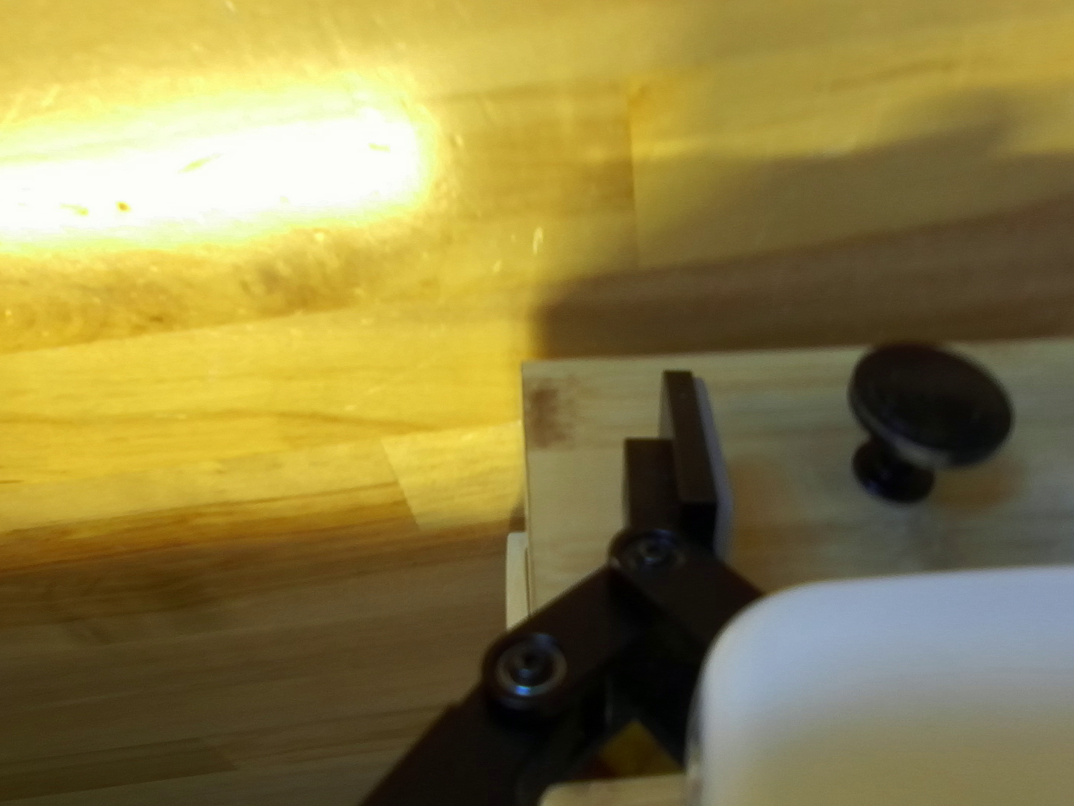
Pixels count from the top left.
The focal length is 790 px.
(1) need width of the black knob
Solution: It's about 2.8cm across.
